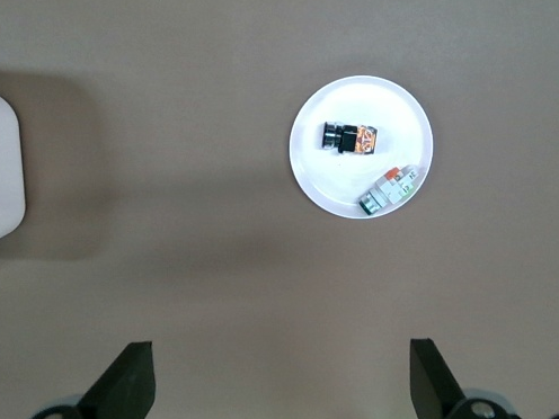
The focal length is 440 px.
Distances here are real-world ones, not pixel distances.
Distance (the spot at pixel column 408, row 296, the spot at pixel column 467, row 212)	14.4 centimeters
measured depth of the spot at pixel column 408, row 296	61.0 centimeters
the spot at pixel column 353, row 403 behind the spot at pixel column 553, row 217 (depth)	9.3 centimeters
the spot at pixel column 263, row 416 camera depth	67.6 centimeters
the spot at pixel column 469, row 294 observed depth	60.1 centimeters
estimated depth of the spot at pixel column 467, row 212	57.4 centimeters
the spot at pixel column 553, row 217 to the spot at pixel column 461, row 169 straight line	14.6 centimeters
